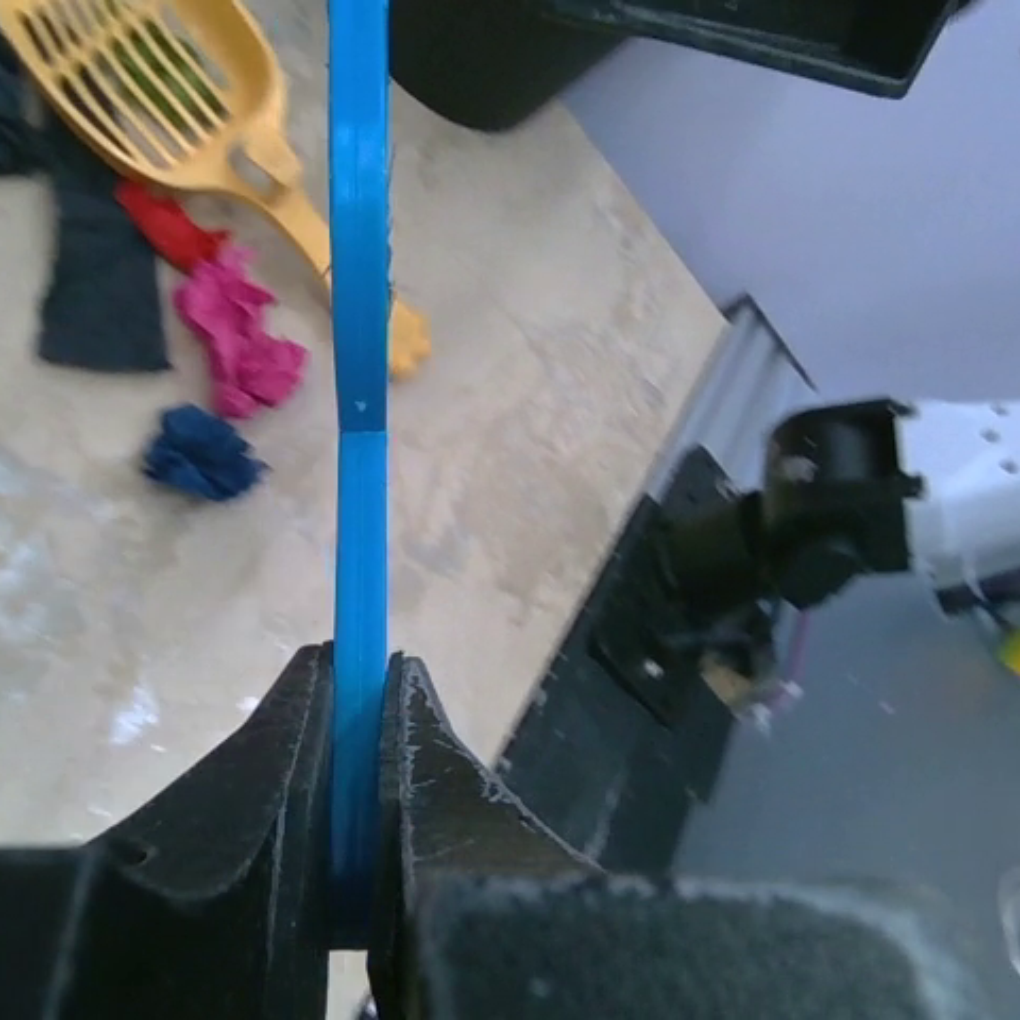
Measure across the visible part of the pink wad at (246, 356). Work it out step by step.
Real size ≈ 6.6 cm
Endpoints: (195, 268), (274, 404)
Size in the image = √((274 − 195)² + (404 − 268)²) = 157 px
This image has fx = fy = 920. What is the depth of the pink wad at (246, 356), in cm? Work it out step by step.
Depth = focal length × real size ÷ size in the image = 920 × 6.6 ÷ 157 = 38.7 cm
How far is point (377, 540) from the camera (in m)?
0.142
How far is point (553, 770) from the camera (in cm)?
43.8
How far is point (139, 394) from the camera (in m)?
0.379
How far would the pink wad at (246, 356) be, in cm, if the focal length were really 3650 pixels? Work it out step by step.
Depth = focal length × real size ÷ size in the image = 3650 × 6.6 ÷ 157 = 153.4 cm
